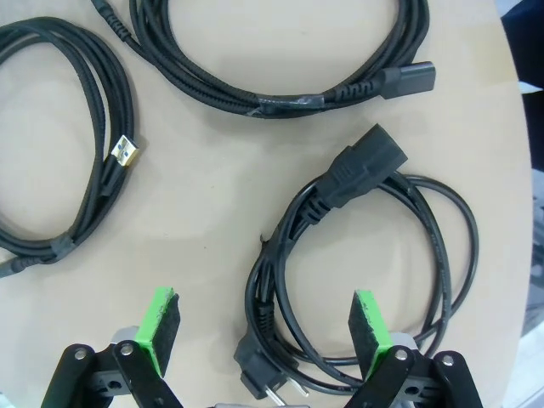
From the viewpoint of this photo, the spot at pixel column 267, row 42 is 151 millimetres away.
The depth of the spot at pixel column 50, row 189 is 163 millimetres.
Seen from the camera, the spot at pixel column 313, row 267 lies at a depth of 188 millimetres.
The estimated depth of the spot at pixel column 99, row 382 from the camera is 80 millimetres.
